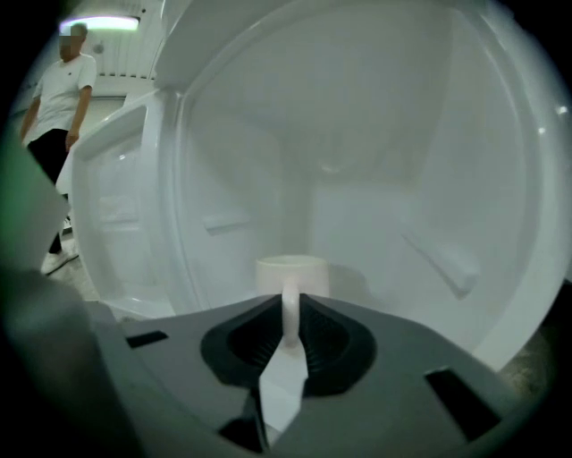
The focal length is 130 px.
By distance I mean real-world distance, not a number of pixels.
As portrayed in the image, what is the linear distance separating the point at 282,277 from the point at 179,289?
0.514ft

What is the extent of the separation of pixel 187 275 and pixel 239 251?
3.15 inches

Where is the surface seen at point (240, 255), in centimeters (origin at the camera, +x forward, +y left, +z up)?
(19.2, 7.3, -4.0)

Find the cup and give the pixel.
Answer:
(292,270)

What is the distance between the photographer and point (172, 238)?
0.134 metres

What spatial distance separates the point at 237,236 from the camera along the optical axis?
0.611ft

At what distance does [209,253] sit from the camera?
16.5 centimetres

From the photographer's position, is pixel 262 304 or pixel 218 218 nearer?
pixel 262 304

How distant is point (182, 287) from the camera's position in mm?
151

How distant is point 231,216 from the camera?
0.176m

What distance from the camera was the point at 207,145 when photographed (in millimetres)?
131

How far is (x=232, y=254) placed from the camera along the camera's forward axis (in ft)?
0.605

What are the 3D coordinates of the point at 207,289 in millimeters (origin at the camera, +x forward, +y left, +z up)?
(170, 120, -89)

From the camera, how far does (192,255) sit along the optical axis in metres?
0.153

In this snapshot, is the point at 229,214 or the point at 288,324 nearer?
the point at 288,324

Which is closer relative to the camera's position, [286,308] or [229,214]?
[286,308]

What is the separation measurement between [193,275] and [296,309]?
150mm

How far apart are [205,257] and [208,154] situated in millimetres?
131
